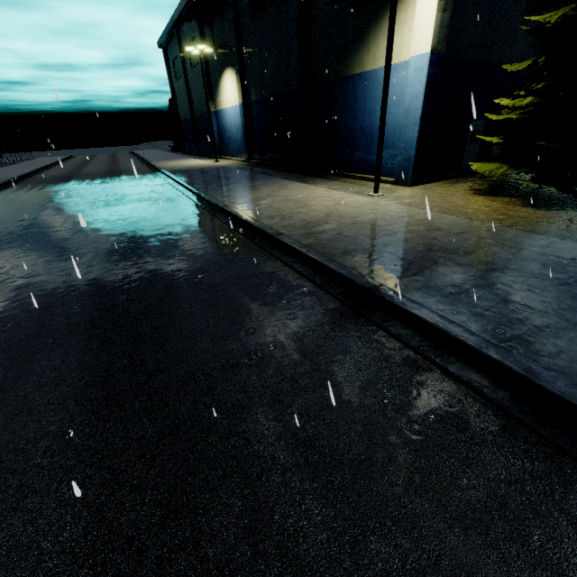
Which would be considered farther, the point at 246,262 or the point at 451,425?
the point at 246,262

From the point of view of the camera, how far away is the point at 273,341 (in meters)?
4.43

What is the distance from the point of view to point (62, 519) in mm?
2469

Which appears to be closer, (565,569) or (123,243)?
(565,569)

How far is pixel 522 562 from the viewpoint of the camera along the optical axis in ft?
6.87

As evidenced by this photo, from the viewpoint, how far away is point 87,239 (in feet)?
31.1

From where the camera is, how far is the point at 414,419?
10.3 ft

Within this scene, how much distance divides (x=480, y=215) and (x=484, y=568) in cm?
966

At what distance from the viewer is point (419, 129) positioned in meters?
13.0

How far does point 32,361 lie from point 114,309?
4.78 feet

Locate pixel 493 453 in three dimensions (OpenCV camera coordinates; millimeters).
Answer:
(1981, 1590, 2787)

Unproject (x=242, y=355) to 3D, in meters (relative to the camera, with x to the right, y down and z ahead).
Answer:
(-0.67, 0.97, 4.18)

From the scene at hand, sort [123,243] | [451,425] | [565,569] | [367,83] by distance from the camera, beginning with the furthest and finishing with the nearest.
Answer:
[367,83]
[123,243]
[451,425]
[565,569]

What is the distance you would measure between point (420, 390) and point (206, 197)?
12.3m

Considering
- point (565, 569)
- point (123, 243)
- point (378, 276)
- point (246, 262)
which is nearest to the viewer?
point (565, 569)

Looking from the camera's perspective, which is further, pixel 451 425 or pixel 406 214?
pixel 406 214

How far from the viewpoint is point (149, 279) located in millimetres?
6555

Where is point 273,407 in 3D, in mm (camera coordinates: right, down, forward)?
(-173, 1393, 3363)

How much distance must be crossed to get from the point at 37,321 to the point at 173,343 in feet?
9.49

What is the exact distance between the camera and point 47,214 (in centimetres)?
1311

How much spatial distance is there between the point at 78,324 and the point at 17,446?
2.42m

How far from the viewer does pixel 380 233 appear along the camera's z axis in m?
7.82

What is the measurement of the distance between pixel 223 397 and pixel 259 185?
14059 mm
